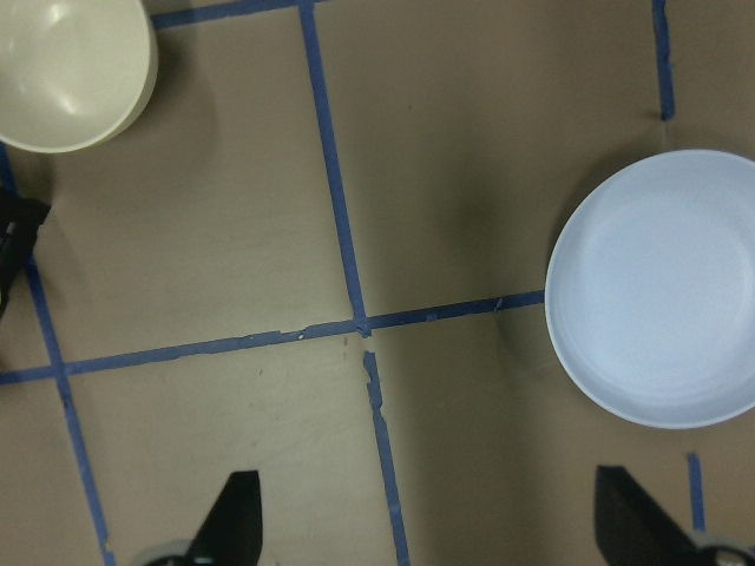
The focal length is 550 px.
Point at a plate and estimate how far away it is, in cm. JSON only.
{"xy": [651, 283], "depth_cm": 40.9}
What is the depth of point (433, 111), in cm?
39.5
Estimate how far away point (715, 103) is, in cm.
39.1
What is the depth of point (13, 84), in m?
0.375
